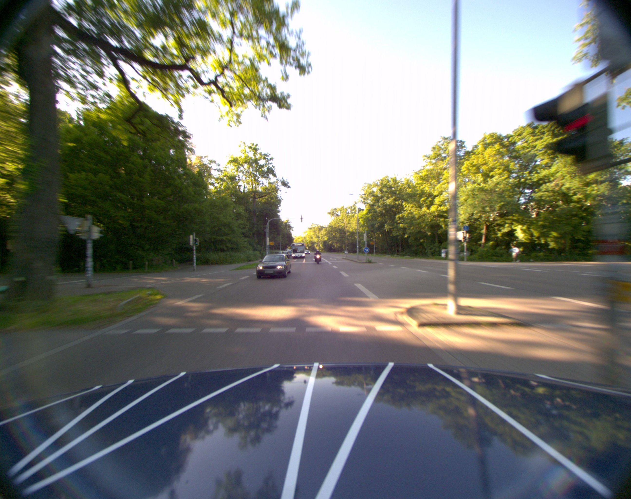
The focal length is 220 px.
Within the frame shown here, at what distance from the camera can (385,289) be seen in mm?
9166

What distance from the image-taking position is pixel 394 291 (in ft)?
28.7

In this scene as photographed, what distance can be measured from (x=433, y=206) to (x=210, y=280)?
101 ft

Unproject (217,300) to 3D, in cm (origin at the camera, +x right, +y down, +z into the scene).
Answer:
(-347, 169, 777)

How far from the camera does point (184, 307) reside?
6.99 m

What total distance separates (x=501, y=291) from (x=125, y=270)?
2587 cm

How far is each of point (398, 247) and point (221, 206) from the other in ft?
120

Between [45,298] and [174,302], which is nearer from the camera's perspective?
[45,298]

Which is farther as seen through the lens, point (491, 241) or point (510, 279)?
point (491, 241)

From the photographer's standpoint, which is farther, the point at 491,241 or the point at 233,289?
the point at 491,241

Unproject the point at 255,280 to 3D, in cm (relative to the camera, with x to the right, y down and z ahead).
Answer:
(-360, 164, 1298)

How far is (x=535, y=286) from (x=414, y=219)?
30563 millimetres

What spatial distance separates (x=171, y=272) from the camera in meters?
19.2

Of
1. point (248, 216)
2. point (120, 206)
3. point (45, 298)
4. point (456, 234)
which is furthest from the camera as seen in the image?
point (248, 216)

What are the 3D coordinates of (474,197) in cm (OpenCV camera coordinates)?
(1651, -573, 2320)

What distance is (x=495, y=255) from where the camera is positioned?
78.8 feet

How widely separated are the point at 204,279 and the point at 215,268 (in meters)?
8.81

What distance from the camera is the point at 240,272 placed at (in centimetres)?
1765

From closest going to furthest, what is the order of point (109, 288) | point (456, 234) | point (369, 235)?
point (456, 234), point (109, 288), point (369, 235)

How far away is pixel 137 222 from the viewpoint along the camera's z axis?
19.5 metres

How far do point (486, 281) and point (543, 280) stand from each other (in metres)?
2.69

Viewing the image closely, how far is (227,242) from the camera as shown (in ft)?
90.3

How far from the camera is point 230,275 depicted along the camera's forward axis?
1589 centimetres
